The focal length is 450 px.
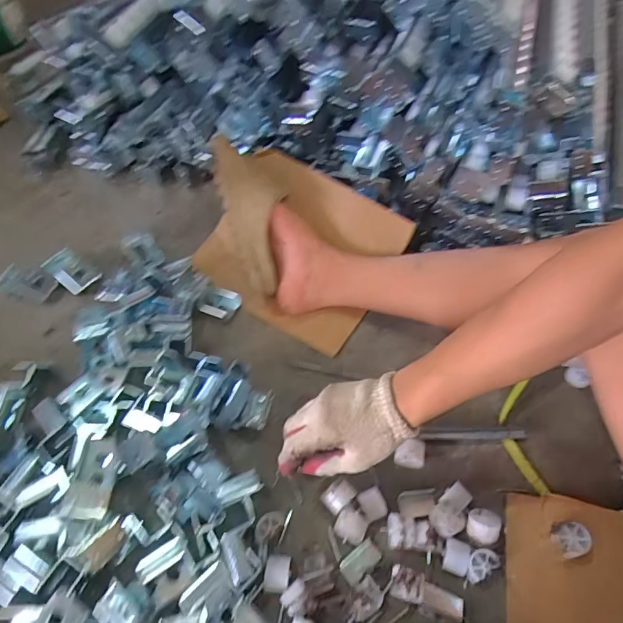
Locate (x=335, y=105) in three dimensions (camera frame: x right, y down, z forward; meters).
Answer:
(0.040, -0.341, 0.738)

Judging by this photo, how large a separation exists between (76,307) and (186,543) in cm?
41.1

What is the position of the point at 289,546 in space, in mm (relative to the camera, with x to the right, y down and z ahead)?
(-26, 270, 512)

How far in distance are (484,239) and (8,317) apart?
756mm

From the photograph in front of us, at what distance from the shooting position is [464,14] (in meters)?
0.575

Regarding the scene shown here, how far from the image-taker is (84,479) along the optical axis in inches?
19.46

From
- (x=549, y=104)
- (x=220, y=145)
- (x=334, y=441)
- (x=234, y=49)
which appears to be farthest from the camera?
(x=234, y=49)

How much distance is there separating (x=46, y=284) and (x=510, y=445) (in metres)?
0.729

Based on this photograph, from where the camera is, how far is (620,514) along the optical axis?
50.8 cm

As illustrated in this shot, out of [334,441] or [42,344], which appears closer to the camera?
[334,441]

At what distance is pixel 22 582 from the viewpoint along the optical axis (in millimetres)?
450

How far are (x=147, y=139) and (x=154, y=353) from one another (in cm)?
46.9

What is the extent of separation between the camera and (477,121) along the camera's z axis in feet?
2.030

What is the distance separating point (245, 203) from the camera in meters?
0.645

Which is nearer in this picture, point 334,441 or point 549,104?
point 334,441

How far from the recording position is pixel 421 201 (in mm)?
691

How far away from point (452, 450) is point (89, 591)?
445 millimetres

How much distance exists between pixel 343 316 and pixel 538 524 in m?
0.362

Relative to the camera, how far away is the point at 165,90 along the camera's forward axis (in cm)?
92.5

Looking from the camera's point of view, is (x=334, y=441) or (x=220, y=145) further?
(x=220, y=145)

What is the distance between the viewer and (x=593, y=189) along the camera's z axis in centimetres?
66.3

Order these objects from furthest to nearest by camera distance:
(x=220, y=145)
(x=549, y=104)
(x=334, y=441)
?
(x=220, y=145) > (x=549, y=104) > (x=334, y=441)

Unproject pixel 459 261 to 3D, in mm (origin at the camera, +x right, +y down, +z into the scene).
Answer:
(203, -69, 611)
